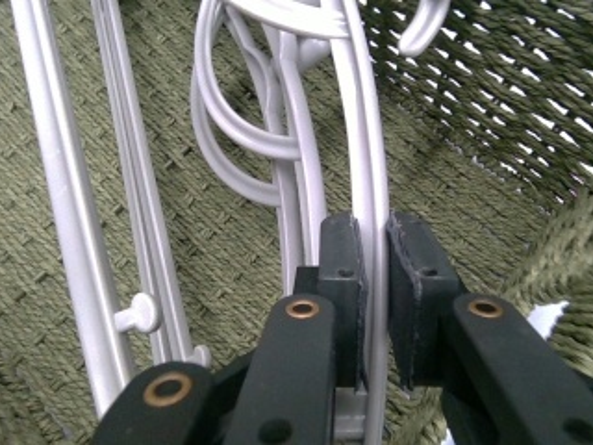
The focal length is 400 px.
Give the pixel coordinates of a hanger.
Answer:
(373, 230)

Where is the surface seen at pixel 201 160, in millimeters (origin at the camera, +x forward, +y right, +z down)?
(237, -54, -36)

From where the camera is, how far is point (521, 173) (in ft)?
0.705

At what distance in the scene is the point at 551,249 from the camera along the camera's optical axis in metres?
0.157

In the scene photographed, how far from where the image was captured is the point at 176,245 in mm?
220

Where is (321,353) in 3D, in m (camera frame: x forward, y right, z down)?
(0.061, 0.004, 0.020)

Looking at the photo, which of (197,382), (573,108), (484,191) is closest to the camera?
(197,382)

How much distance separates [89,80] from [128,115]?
0.055 m

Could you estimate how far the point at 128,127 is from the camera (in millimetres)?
227

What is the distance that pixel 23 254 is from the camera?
22.2cm

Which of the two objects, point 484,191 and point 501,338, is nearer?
point 501,338

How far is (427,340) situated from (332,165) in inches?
6.58

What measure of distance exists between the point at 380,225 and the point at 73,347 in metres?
0.180

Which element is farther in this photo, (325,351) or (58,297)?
(58,297)

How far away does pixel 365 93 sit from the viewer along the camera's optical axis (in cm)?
9.5

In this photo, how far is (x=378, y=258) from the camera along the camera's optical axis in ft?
0.303

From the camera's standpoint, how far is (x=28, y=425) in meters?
0.191

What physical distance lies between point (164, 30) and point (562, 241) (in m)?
0.262

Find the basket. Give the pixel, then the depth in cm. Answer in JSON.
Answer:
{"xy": [586, 186], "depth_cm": 18.1}
